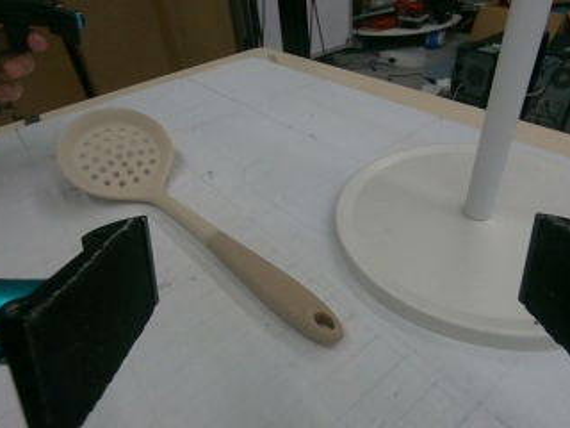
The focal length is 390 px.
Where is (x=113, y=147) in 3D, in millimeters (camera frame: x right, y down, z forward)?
(-169, -66, 385)

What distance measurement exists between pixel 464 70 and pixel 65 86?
160.0 cm

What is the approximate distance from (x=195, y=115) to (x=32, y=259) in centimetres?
26.8

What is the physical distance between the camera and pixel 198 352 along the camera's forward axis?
22.7 cm

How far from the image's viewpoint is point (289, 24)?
143.6 centimetres

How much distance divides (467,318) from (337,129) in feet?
0.887

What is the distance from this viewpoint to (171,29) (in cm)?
171.8

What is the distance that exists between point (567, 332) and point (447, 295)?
0.153 meters

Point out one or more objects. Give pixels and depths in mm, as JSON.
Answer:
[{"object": "tall pole", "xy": [501, 98], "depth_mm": 222}]

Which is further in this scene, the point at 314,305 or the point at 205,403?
the point at 314,305

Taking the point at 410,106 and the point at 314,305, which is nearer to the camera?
the point at 314,305

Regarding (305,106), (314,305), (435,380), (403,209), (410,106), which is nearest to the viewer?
(435,380)

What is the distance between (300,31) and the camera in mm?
1453

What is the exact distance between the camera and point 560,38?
150.8 centimetres

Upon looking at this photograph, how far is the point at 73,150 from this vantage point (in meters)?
0.371

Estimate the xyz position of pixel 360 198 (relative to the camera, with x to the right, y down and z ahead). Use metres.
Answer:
(0.060, -0.012, 0.305)

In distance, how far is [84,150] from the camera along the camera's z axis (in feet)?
1.230

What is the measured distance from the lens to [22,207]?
372 mm
